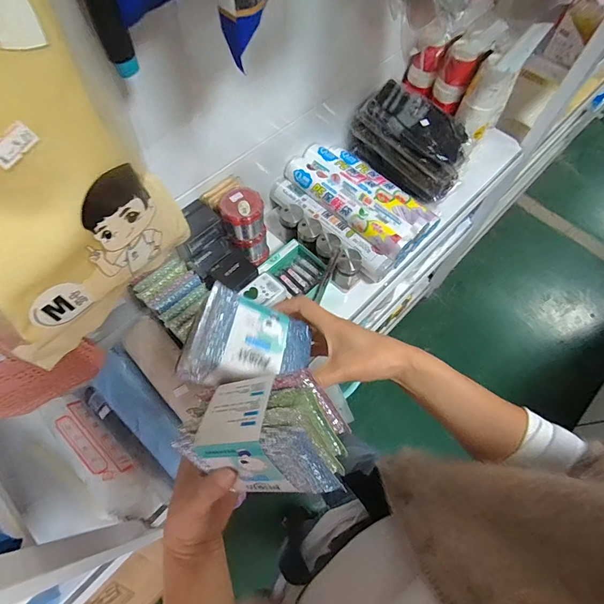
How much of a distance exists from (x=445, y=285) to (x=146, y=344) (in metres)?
1.364

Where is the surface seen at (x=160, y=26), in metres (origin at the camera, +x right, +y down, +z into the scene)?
(-0.154, -0.300, 0.401)

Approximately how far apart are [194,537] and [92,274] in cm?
25.3

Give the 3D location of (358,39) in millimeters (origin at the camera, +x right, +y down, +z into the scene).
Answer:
(103, -480, 672)

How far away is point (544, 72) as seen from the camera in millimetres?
850

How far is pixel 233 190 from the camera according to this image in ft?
1.956

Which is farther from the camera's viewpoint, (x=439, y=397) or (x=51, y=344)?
(x=439, y=397)

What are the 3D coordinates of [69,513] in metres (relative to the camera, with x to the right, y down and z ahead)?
(-0.344, 0.312, 0.544)

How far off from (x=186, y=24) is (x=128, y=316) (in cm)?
47.4

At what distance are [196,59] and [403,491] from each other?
1.814 feet

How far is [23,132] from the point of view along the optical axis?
168 millimetres

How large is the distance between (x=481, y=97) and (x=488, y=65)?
0.197 feet

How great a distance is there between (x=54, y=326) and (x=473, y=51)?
0.848 meters

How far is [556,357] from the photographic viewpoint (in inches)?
61.40

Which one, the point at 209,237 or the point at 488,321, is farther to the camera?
the point at 488,321

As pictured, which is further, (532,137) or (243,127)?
(532,137)

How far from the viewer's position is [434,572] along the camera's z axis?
254 millimetres

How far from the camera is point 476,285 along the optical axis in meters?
1.605

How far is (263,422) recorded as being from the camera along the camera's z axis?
0.282m

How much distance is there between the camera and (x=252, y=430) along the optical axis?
0.919 ft

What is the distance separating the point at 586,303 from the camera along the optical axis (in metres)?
1.586

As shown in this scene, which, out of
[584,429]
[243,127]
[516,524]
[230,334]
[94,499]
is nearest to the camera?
[516,524]

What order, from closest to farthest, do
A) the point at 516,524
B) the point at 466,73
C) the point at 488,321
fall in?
1. the point at 516,524
2. the point at 466,73
3. the point at 488,321
